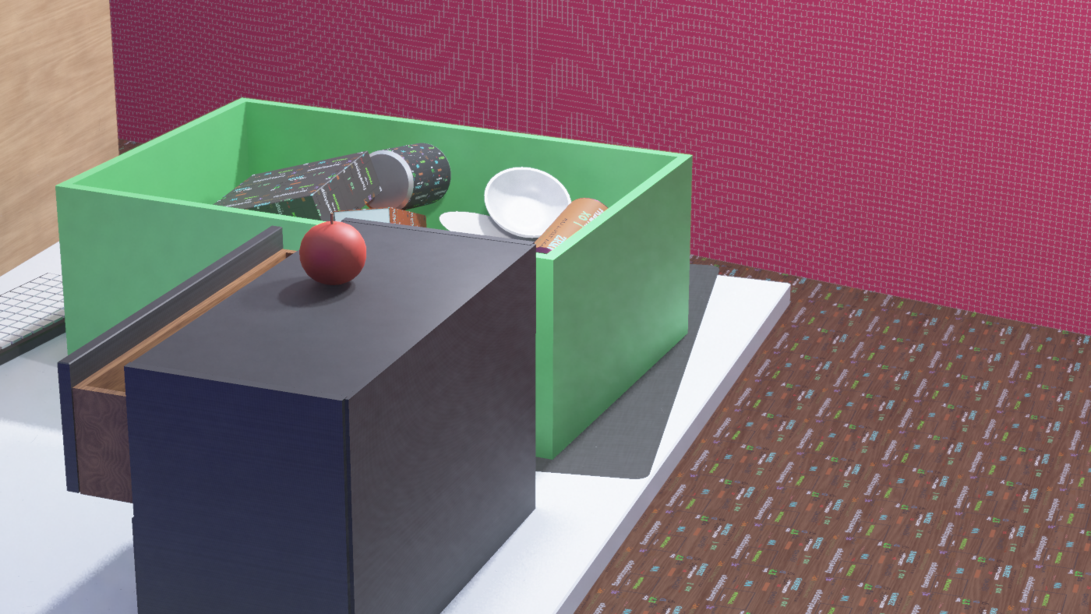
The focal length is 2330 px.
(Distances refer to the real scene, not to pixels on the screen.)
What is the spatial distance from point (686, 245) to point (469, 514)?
26.39 inches

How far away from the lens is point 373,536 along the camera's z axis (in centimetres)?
194.3

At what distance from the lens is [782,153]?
5.32 metres

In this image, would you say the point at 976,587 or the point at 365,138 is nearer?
the point at 365,138

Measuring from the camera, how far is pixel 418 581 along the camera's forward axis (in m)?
2.05

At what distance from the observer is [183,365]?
1.93 metres

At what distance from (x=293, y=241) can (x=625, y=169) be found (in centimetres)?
44.6

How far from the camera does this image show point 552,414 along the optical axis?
240.7cm

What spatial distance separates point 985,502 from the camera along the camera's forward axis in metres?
4.26

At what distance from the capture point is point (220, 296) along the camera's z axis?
218.2cm

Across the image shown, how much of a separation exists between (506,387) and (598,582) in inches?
71.28

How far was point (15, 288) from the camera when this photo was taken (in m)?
2.87

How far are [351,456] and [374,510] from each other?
78 millimetres

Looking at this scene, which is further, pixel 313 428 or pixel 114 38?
pixel 114 38

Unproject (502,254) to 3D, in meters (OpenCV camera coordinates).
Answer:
(-0.041, -0.049, 2.190)

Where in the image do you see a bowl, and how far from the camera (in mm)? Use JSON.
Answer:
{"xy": [525, 200], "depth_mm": 2705}

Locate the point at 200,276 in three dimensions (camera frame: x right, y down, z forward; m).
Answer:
(-0.320, -0.029, 2.166)
